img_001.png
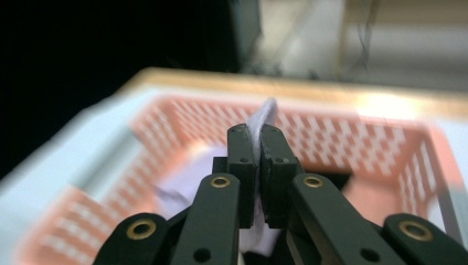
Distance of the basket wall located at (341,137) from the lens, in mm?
239 mm or so.

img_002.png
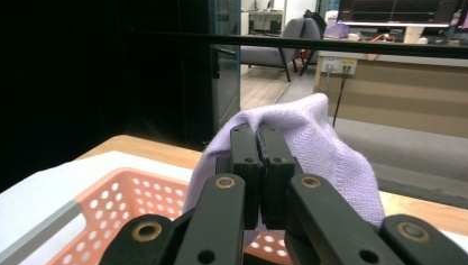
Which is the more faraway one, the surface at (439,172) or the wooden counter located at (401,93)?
The surface at (439,172) is deeper.

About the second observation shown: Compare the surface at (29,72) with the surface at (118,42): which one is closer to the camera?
The surface at (29,72) is nearer the lens.

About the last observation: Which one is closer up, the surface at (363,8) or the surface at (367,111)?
The surface at (367,111), by the look of it.

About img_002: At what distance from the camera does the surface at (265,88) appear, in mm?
Close to 2865 mm.

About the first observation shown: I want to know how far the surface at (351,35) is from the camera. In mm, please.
Maybe 1436 mm.

